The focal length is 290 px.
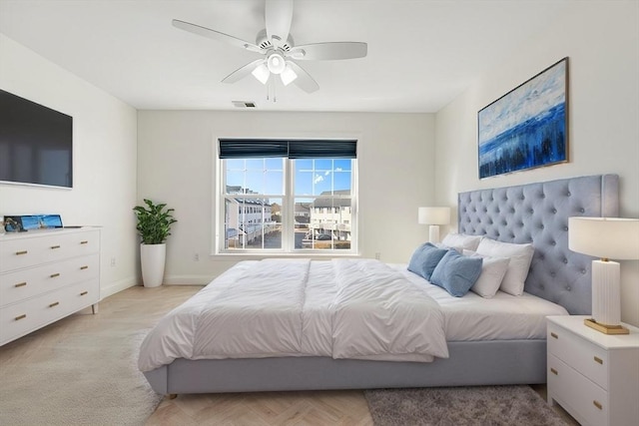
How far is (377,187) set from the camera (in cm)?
430

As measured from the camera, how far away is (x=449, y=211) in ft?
12.1

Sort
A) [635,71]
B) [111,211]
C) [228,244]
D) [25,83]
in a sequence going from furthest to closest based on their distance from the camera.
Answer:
1. [228,244]
2. [111,211]
3. [25,83]
4. [635,71]

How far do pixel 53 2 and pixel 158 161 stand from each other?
93.8 inches

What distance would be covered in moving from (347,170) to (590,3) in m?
3.02

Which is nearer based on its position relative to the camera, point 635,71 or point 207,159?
point 635,71

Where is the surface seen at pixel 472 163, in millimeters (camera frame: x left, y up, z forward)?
(-1698, 553, 3260)

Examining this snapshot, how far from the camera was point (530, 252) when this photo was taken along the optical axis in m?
2.13

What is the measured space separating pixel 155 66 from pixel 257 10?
4.77 feet

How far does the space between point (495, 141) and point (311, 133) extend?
237cm

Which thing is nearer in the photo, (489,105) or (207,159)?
(489,105)

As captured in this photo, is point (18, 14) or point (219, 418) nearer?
point (219, 418)

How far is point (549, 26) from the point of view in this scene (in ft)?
7.13

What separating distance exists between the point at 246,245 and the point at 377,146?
8.15 ft

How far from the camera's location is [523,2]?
6.50ft

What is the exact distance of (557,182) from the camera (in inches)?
79.0

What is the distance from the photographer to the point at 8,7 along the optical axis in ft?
6.88

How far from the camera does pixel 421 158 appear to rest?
14.1 ft

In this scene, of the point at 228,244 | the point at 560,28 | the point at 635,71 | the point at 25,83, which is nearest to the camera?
the point at 635,71

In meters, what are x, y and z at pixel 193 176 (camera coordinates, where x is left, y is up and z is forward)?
(1.83, 0.54, 4.27)

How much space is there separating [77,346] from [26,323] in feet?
1.32

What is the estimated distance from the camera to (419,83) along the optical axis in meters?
3.28

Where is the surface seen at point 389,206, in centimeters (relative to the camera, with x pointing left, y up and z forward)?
(-103, 10, 431)
